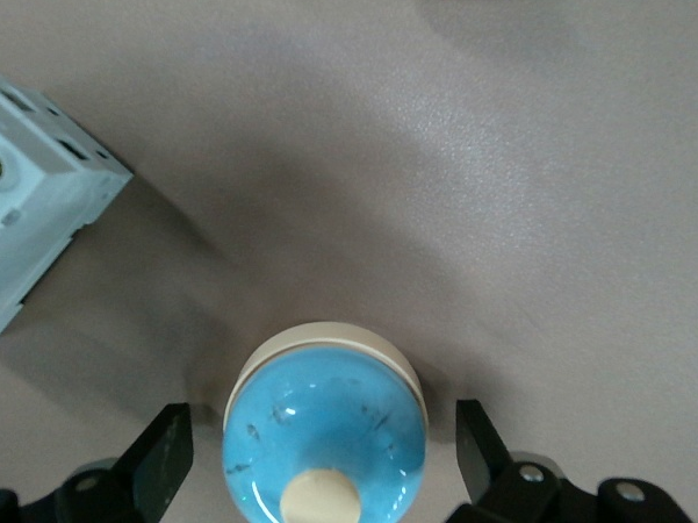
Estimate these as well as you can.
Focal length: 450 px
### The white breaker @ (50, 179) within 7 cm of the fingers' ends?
No.

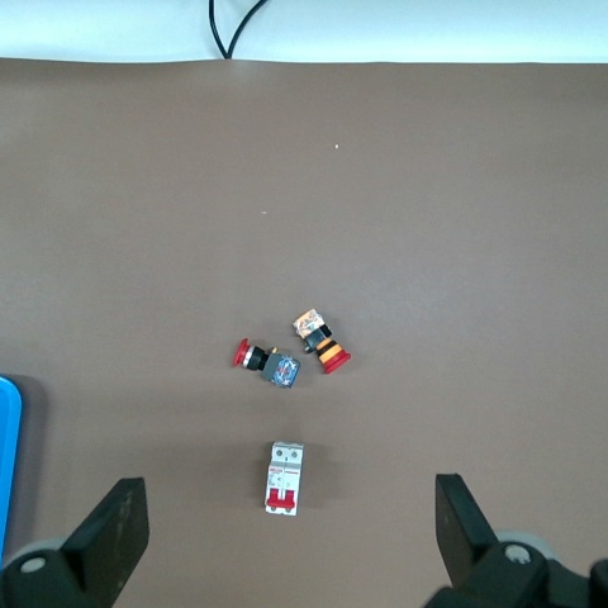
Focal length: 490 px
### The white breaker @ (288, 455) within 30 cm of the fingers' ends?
No.

